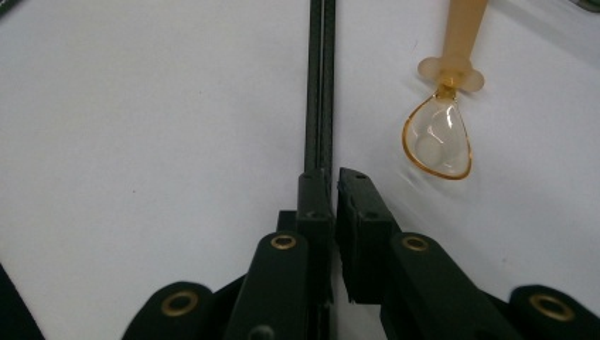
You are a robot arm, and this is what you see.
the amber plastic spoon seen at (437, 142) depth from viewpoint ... 125mm
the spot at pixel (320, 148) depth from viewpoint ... 124mm
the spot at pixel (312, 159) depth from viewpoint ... 120mm
